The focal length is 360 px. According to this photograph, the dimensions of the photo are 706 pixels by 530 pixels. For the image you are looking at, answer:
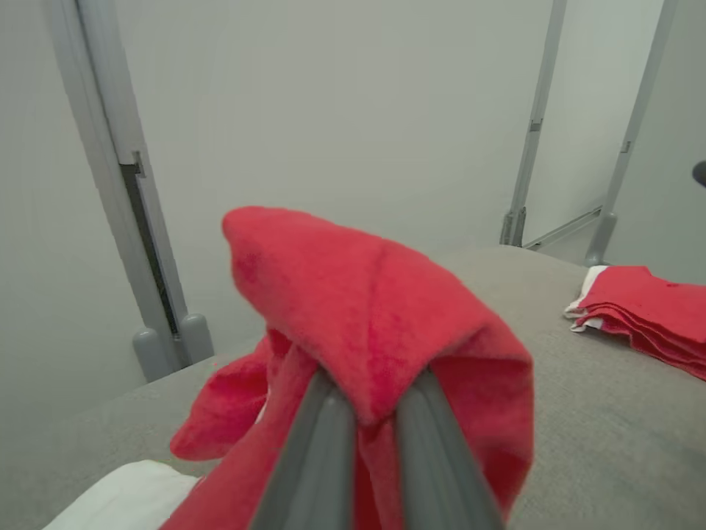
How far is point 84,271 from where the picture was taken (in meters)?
0.49

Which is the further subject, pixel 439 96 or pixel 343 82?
pixel 439 96

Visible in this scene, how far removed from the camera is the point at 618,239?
945 mm

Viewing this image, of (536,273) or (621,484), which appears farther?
(536,273)

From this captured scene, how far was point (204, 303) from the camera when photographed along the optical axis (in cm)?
61.2

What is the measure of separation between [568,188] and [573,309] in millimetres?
950

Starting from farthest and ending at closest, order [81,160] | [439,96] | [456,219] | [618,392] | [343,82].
1. [456,219]
2. [439,96]
3. [343,82]
4. [81,160]
5. [618,392]

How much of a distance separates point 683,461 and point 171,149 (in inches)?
25.42

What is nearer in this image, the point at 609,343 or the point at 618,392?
the point at 618,392

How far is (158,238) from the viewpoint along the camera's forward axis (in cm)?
54.0

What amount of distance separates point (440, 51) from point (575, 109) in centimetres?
59.8

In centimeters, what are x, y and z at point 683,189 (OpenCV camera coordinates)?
(78.3, -18.2, 77.7)

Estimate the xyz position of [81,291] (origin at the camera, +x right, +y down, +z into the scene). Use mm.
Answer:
(-365, 37, 501)

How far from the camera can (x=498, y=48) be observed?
0.80m

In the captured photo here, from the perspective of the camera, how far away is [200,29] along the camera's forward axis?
0.48 metres

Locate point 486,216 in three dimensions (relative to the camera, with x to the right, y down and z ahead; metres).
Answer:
(0.385, -0.140, 1.015)

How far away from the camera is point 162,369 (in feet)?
1.94

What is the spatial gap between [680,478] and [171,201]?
633mm

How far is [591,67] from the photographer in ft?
3.33

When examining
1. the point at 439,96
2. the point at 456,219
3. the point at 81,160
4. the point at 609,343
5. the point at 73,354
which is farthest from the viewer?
the point at 456,219

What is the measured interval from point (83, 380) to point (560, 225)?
1395mm

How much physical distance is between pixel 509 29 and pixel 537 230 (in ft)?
2.05

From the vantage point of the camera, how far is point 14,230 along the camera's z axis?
437mm
